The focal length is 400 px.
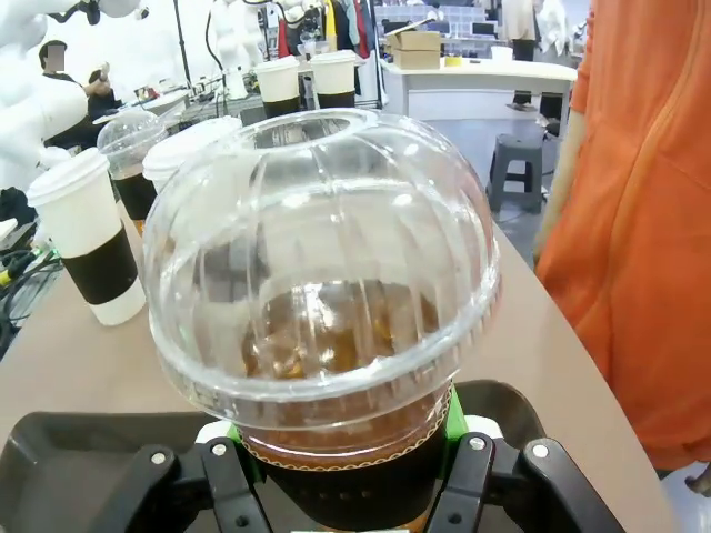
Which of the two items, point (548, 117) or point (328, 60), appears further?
point (548, 117)

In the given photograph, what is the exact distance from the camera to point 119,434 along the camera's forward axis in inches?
9.29

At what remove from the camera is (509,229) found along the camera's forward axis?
6.929ft

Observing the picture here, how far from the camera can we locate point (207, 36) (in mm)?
2066

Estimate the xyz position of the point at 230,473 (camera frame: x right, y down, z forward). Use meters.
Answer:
(-0.031, 0.049, 0.088)

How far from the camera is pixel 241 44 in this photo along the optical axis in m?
2.21

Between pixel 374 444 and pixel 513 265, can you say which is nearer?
pixel 374 444

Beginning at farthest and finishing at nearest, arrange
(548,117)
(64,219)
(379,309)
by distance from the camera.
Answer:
(548,117), (64,219), (379,309)

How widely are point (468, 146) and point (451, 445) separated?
3.58 metres

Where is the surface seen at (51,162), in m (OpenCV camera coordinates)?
(-0.649, -0.243, 0.659)

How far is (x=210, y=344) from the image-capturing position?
8.2 centimetres

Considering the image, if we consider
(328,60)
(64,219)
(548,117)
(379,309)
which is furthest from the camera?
(548,117)

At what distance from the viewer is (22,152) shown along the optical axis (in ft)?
1.97

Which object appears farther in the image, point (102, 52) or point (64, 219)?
point (102, 52)

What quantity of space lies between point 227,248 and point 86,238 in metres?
0.31

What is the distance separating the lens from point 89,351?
1.095 ft

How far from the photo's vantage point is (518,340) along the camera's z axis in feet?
1.00

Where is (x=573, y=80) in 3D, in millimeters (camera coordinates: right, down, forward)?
(1095, -987, 1653)

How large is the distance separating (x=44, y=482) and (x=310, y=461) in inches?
10.94

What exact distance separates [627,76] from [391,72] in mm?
1580

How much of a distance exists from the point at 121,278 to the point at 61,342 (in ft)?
0.36

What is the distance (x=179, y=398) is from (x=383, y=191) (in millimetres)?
273

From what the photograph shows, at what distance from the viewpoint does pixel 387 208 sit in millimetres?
82
